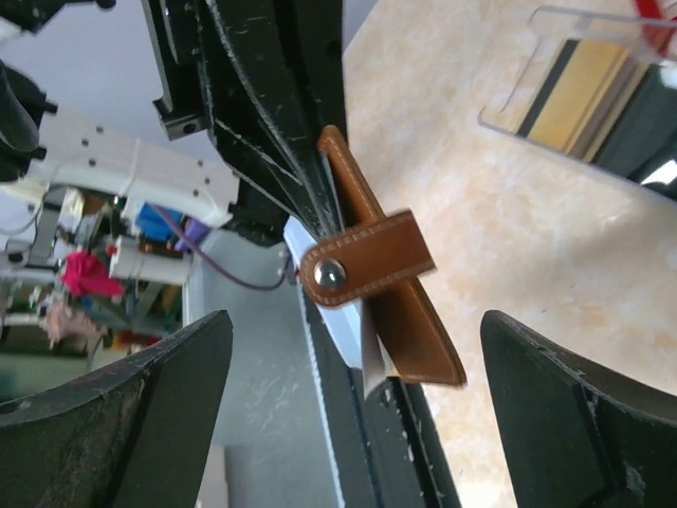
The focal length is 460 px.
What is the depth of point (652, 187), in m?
0.286
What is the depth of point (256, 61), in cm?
15.5
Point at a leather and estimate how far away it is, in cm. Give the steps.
Pixel: (382, 254)
Edge pixels: (305, 286), (421, 235)
Size in the image = √((421 - 305)² + (286 - 235)²) = 127 px
Actual size ≈ 3.9 cm
Distance = focal length · actual size / size in the image = 460 · 3.9 / 127 = 14.1 cm
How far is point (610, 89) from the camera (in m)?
0.328
